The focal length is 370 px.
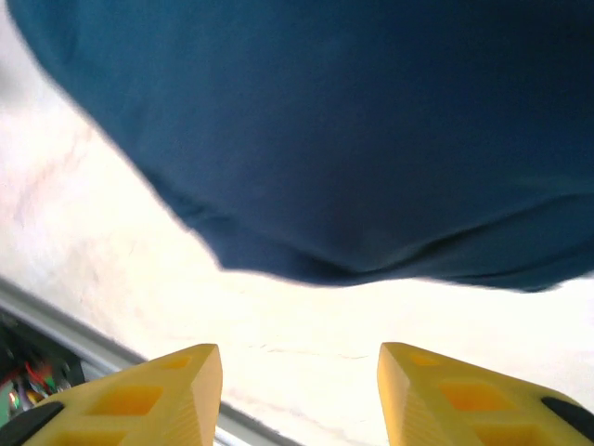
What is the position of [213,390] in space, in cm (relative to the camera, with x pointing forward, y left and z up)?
(8.7, 1.9, -4.0)

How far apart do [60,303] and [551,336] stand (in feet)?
1.010

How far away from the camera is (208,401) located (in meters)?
0.082

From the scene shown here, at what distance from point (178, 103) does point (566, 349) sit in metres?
0.147

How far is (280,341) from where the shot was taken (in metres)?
0.179

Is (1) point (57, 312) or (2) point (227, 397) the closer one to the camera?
(2) point (227, 397)

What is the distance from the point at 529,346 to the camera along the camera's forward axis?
0.124 metres

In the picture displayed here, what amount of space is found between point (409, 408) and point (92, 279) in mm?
230

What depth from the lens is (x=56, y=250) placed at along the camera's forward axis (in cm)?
24.7

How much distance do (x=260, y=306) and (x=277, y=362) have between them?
0.035m

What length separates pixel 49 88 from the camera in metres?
0.183

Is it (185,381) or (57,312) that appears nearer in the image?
(185,381)

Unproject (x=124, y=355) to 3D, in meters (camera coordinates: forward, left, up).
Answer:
(0.260, 0.121, -0.094)

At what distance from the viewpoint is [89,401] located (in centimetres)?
6.4

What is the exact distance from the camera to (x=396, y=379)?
0.077 metres

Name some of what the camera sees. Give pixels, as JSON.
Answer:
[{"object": "navy t-shirt", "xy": [353, 139]}]

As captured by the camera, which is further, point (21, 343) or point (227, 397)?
point (21, 343)

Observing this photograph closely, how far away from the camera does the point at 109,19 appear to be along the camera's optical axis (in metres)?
0.126
